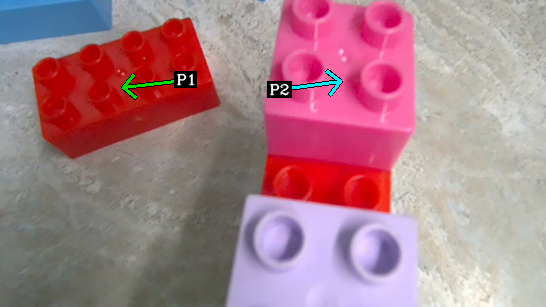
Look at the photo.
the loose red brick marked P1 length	0.061 meters
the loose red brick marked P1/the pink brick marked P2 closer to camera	the pink brick
